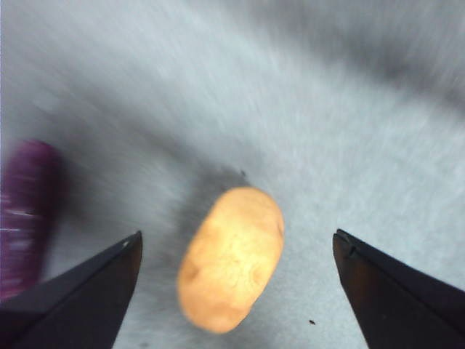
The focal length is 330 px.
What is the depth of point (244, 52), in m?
0.266
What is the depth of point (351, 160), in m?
0.255
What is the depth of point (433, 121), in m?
0.256
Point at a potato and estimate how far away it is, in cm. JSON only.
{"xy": [231, 257], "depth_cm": 19.5}
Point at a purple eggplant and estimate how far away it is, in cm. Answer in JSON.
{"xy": [25, 210], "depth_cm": 22.6}
